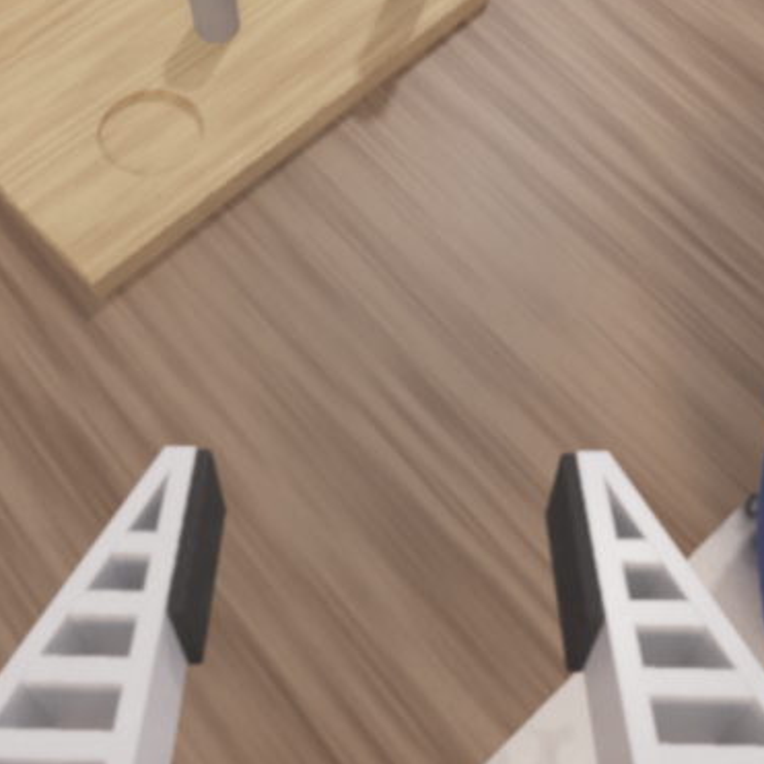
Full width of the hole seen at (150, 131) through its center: 1.2 in
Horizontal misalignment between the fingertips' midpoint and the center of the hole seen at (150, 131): 5.6 in
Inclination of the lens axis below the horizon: 69°
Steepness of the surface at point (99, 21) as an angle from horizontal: 0°
